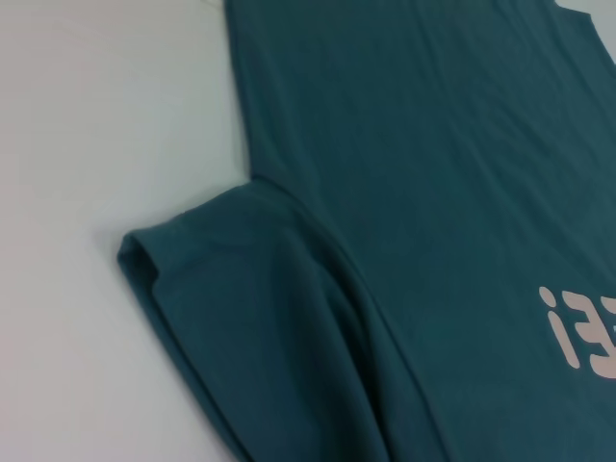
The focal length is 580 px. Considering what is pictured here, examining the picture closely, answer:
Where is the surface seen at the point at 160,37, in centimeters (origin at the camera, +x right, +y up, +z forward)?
(-7.0, 9.9, 29.4)

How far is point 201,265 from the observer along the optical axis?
0.228 metres

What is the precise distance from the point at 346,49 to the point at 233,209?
0.597 ft

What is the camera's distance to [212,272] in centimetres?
22.9

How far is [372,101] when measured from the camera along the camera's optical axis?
1.192 feet

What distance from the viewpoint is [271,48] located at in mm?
339

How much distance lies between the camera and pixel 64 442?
0.169 metres

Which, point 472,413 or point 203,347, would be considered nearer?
point 203,347

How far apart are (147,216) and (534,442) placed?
0.628 feet

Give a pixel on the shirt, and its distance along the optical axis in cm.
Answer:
(433, 144), 37.1 cm

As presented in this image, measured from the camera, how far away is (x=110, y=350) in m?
0.191

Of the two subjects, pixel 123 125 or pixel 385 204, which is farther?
pixel 385 204

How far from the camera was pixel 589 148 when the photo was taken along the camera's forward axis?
50.4cm

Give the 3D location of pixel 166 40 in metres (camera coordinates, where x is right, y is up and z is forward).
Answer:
(-0.068, 0.097, 0.294)

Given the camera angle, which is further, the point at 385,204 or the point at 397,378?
the point at 385,204

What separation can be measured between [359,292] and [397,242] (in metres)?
0.045

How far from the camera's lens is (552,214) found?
0.397 meters

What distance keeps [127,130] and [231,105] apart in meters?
0.063
